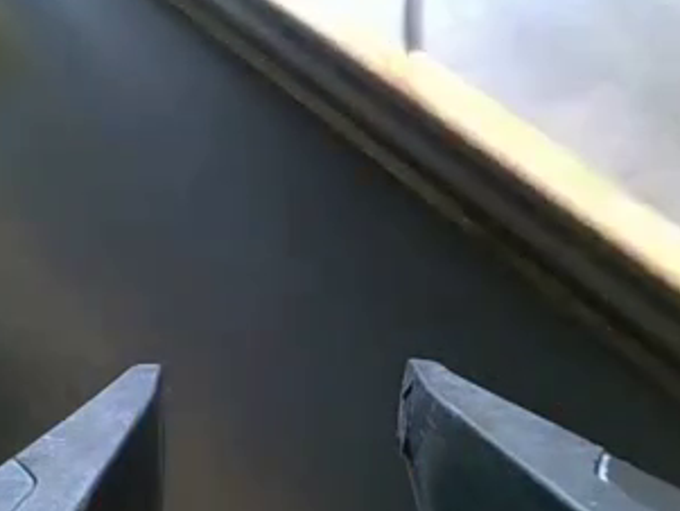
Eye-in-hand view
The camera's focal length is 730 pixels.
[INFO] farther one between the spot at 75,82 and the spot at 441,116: The spot at 75,82
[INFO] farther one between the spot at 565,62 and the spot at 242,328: The spot at 565,62
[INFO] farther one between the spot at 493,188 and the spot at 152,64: The spot at 152,64
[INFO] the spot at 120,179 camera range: 0.332 metres
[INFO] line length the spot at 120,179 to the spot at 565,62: 1.139 metres
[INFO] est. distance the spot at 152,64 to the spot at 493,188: 0.179 metres
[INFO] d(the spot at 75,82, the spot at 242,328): 0.166 metres
